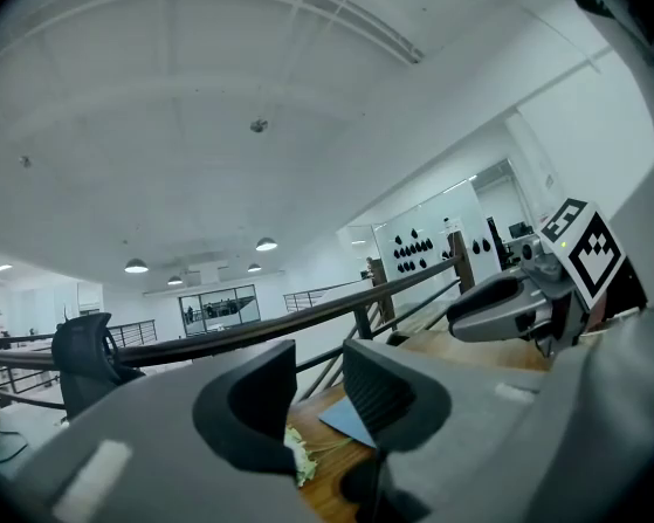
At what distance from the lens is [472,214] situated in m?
2.985

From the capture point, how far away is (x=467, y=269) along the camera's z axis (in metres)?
1.631

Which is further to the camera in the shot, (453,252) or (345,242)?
(345,242)

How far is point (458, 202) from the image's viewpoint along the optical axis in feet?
10.425

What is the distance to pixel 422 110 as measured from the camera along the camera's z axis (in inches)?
64.72

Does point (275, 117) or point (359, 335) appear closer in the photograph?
point (359, 335)

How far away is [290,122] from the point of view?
2.153 meters

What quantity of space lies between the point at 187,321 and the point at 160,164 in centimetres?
451.8

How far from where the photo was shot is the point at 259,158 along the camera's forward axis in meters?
2.605

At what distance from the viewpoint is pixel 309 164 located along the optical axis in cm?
311.5

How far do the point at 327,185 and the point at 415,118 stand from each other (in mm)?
1939

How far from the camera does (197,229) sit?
3.705m

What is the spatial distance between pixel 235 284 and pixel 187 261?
173.3cm

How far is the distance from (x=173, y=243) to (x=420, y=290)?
6.366m

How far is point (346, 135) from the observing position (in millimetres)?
2654

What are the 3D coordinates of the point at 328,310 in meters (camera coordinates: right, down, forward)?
(0.006, 0.218, 0.768)

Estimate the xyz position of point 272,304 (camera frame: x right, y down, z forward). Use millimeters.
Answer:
(-1747, 1402, 5422)

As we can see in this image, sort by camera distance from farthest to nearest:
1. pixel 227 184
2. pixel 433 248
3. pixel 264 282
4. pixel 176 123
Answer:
1. pixel 264 282
2. pixel 433 248
3. pixel 227 184
4. pixel 176 123

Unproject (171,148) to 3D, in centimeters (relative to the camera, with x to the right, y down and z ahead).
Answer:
(-227.1, -166.2, 175.1)

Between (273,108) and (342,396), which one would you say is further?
(273,108)

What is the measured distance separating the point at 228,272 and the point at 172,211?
9.237 ft

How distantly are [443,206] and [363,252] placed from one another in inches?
85.57

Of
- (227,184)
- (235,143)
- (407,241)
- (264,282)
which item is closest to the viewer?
(235,143)
